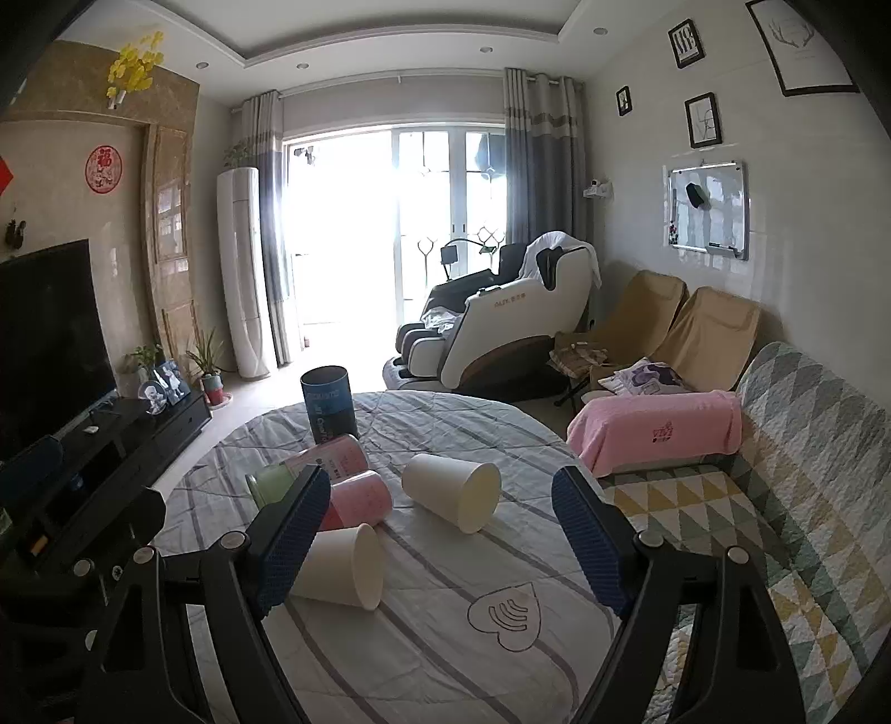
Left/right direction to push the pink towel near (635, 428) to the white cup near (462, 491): left.
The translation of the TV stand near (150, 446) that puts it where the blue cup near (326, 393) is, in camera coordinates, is 53 inches to the right, 12 inches up and 34 inches back.
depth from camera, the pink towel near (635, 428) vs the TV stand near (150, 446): closer
